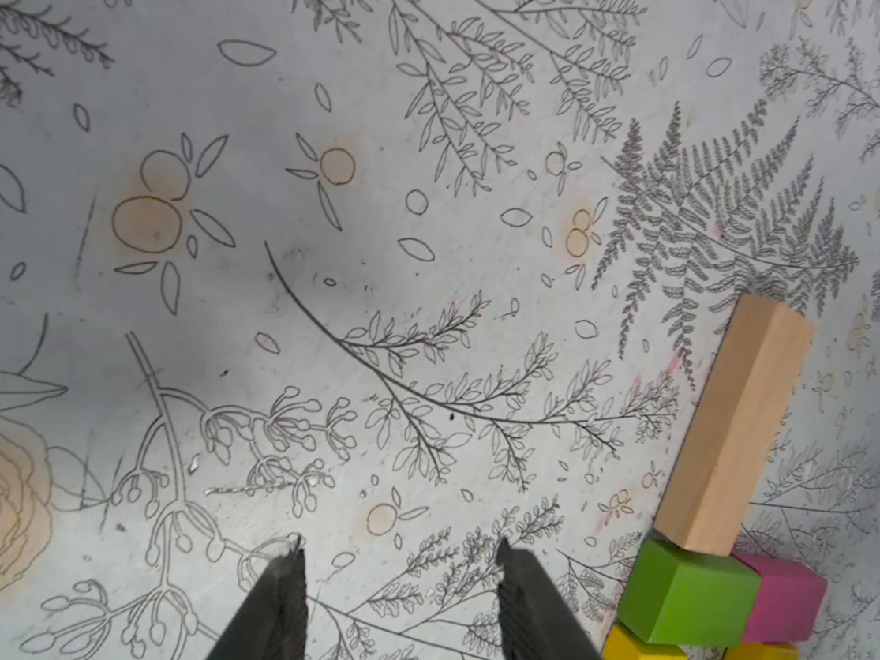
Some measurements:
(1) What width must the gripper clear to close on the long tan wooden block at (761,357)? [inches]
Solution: 1.2 in
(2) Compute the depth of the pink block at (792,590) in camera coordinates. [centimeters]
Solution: 23.0 cm
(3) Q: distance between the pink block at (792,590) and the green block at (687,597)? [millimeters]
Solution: 80 mm
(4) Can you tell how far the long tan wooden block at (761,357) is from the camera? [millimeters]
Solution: 186 mm
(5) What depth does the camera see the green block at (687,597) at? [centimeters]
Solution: 19.1 cm
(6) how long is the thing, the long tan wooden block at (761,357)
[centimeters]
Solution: 8.8 cm
